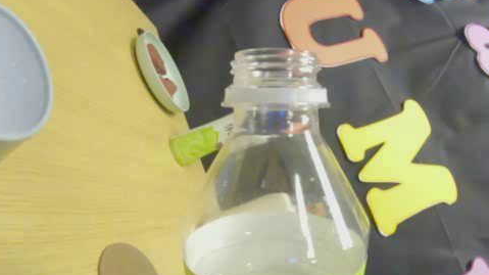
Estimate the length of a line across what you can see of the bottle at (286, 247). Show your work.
Actual size ≈ 5.7 cm
Endpoints: (189, 229), (365, 263)
Size in the image = √((365 − 189)² + (263 − 229)²) = 179 px
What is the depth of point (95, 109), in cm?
37.0
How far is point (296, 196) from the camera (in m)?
0.10
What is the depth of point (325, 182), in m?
0.10
